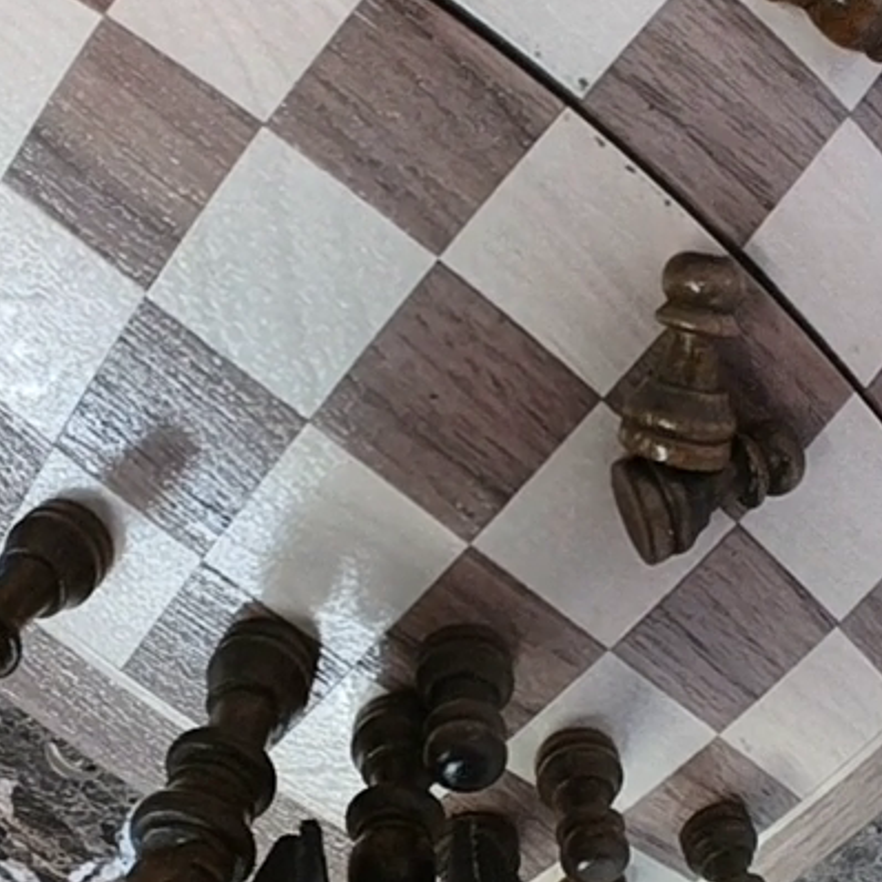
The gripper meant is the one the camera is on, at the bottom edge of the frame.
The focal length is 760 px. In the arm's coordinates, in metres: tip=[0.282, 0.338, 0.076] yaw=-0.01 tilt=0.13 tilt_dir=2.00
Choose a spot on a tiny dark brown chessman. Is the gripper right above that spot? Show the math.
Tiny dark brown chessman: pixel (193, 843)
Where the gripper would land: (392, 772)
Offset right in the image ≈ -0.022 m
Offset up in the image ≈ 0.014 m (measured in the arm's xy plane; from this camera angle, the point appears below the landing spot)
Image right, in the arm's axes = (cos(yaw), sin(yaw)) = (cos(-0.01), sin(-0.01)) = (1.000, -0.010)
Image up, in the arm's axes = (-sin(yaw), cos(yaw)) = (0.010, 1.000)
Move = offset right × image right + offset up × image up = -0.022 × (1.000, -0.010) + 0.014 × (0.010, 1.000) = (-0.022, 0.014) m
Target = tip + move = (0.282, 0.338) + (-0.022, 0.014) = (0.260, 0.352) m
Distance to move = √((-0.022)² + 0.014²) = 0.026 m
Lined up (within 0.02 m)? 0.026 ≥ 0.02, so no
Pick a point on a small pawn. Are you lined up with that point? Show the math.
Small pawn: pixel (716, 838)
Where the gripper would land: (392, 772)
Offset right in the image ≈ 0.061 m
Offset up in the image ≈ -0.025 m
Image right, in the arm's axes = (cos(yaw), sin(yaw)) = (cos(-0.01), sin(-0.01)) = (1.000, -0.010)
Image up, in the arm's axes = (-sin(yaw), cos(yaw)) = (0.010, 1.000)
Move = offset right × image right + offset up × image up = 0.061 × (1.000, -0.010) + (-0.025) × (0.010, 1.000) = (0.061, -0.026) m
Target = tip + move = (0.282, 0.338) + (0.061, -0.026) = (0.343, 0.312) m
Distance to move = √(0.061² + (-0.026)²) = 0.066 m
Lined up (within 0.02 m)? 0.066 ≥ 0.02, so no
